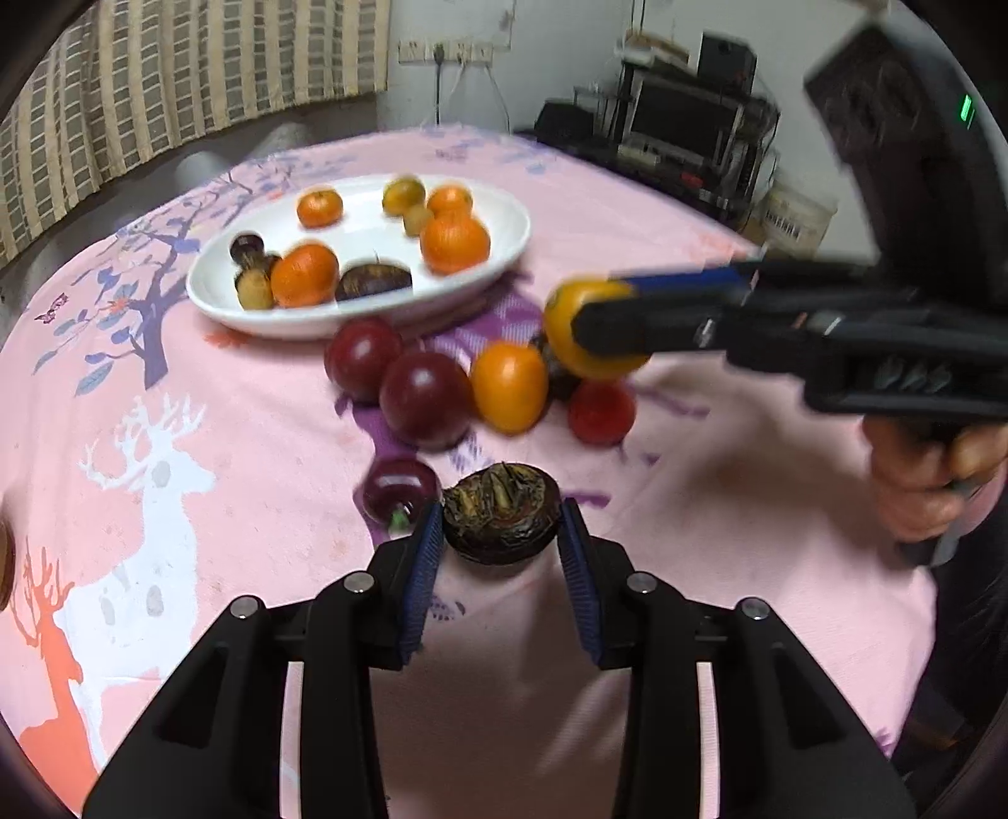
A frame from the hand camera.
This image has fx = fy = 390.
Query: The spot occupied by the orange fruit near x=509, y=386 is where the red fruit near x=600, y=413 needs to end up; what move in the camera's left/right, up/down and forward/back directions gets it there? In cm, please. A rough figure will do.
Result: 4 cm left, then 1 cm up, then 0 cm back
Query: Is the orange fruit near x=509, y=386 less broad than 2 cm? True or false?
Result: false
